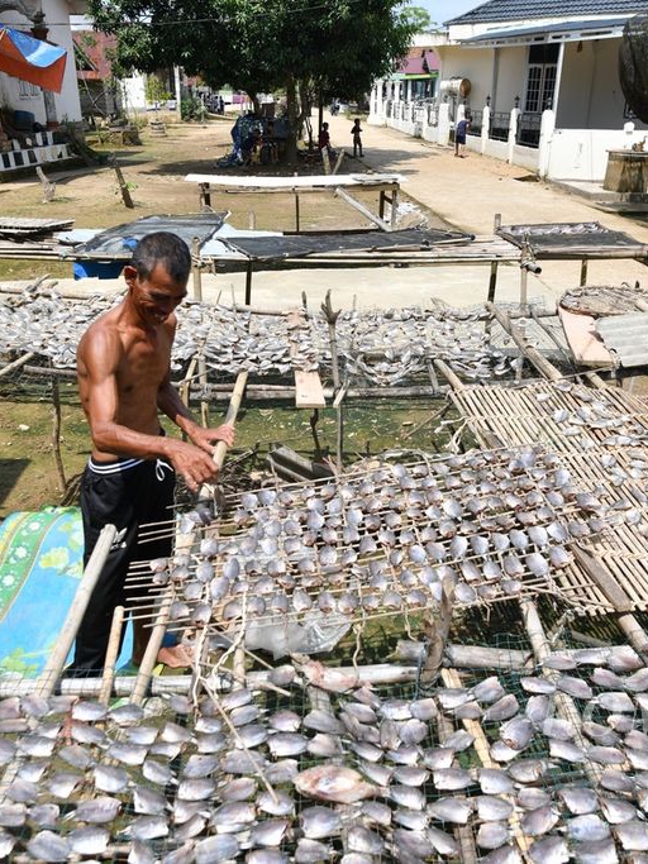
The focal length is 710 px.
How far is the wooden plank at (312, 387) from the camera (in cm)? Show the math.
Opposite edges: (310, 370), (310, 409)
Actual size ≈ 29.0 cm
Size in pixels = 409 − 370 = 39 px
Depth = focal length × actual size / size in pixels = 710 × 29.0 / 39 = 527.9 cm
